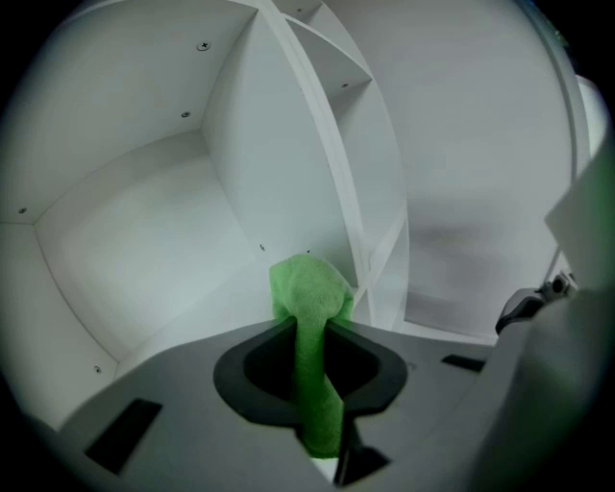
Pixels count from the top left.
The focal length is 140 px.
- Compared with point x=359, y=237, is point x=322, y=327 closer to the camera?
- Yes.
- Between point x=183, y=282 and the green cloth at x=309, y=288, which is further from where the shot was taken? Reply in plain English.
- Looks like point x=183, y=282.
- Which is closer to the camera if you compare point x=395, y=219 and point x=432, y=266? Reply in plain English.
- Point x=395, y=219 is nearer the lens.
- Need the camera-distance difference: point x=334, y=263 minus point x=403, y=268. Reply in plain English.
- Something like -24.8 centimeters.
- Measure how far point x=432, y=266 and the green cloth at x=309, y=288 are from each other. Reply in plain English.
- I get 82.6 centimeters.
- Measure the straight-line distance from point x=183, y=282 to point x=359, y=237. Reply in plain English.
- About 29.7 centimeters.
